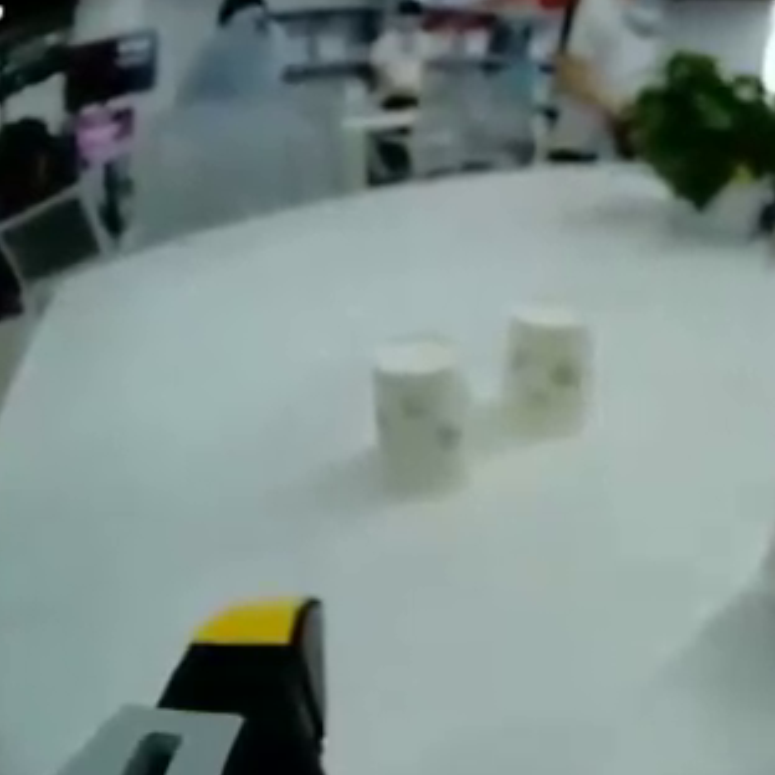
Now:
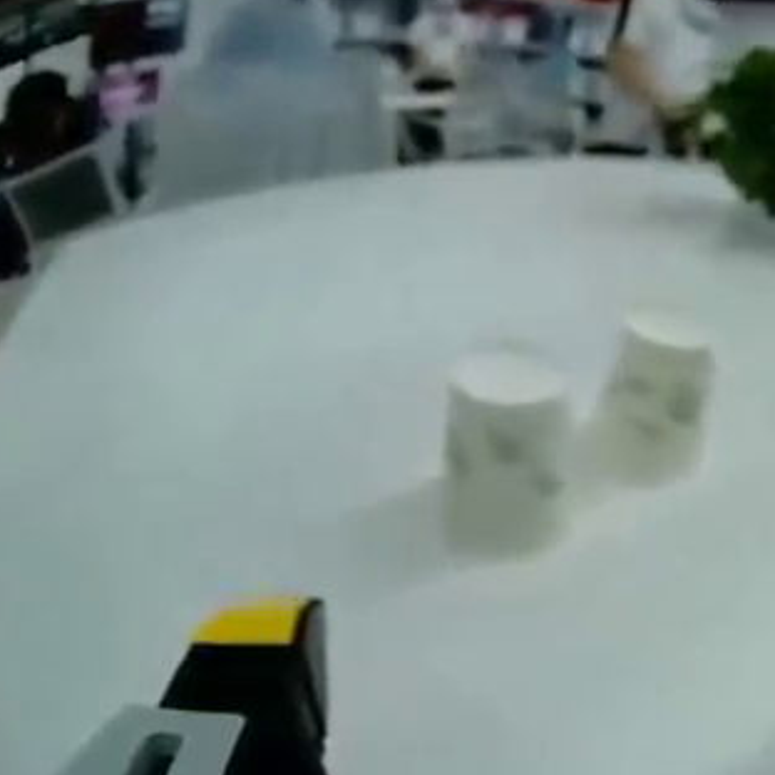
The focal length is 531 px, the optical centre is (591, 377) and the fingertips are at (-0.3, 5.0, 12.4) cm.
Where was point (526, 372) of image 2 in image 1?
[432, 352]
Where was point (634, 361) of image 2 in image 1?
[521, 340]
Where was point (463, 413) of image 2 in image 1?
[382, 387]
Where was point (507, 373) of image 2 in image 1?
[417, 354]
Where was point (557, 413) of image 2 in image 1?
[450, 380]
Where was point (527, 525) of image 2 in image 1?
[437, 475]
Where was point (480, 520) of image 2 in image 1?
[401, 475]
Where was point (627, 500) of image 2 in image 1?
[523, 453]
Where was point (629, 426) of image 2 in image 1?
[523, 393]
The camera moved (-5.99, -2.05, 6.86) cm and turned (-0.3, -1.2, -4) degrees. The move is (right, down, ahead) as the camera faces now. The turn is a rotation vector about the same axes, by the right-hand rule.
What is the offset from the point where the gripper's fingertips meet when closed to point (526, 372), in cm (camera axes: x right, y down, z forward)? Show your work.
Match in image 1: (432, 352)
Lens distortion: too large to triangulate
Estimated depth ≈ 23.3 cm
Right of the camera = (x − centre x) × depth ÷ focal length = (526 − 591) × 23.3 ÷ 531 = -2.9 cm
Down from the camera = (y − centre y) × depth ÷ focal length = (372 − 377) × 23.3 ÷ 531 = -0.2 cm
From the fingertips = (right, down, depth) − fingertips = (-2.9, -0.2, 23.3) − (-0.3, 5.0, 12.4) = (-2.6, -5.2, 10.9) cm
Would closing now pinch that exact spot? no
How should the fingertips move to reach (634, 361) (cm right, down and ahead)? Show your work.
Match in image 1: (521, 340)
Lens distortion: small
Without the rotation = (521, 340) rotated by (0.3, 1.2, 4) degrees = (535, 333)
Disparity in x = 535 − 634 = -99 px
Pixels from centre = 535 − 591 = -56 px
Depth = (focal length × move right − pixels from centre × move ahead) ÷ disparity = (531 × (-5.99) − (-56) × 6.86) ÷ (-99) = (-3180.69 − (-384.16)) ÷ (-99) = -2796.53 ÷ (-99) = 28.2 cm
Right of the camera = (x − centre x) × depth ÷ focal length = (634 − 591) × 28.2 ÷ 531 = 2.3 cm
Down from the camera = (y − centre y) × depth ÷ focal length = (361 − 377) × 28.2 ÷ 531 = -0.8 cm
From the fingertips = (right, down, depth) − fingertips = (2.3, -0.8, 28.2) − (-0.3, 5.0, 12.4) = (2.6, -5.8, 15.8) cm
Would closing now pinch that exact spot? no
